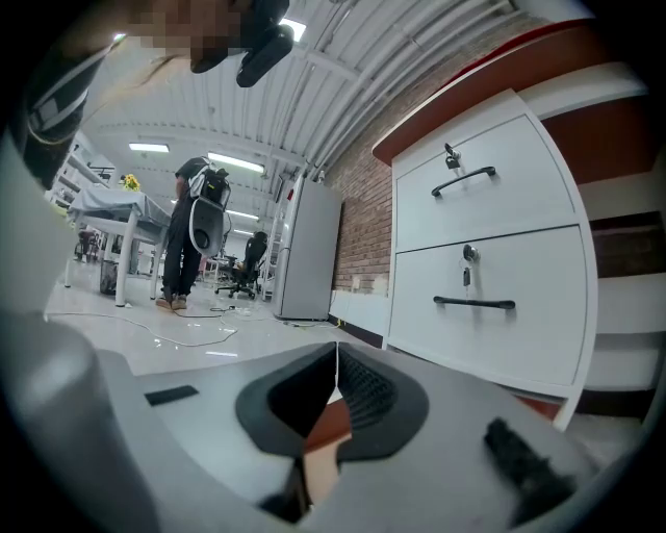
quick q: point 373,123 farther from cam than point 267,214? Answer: no
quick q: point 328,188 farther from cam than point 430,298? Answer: yes
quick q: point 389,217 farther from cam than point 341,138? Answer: no
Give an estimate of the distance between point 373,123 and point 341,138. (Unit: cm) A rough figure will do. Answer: 53 cm
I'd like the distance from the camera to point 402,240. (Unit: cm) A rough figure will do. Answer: 30 cm
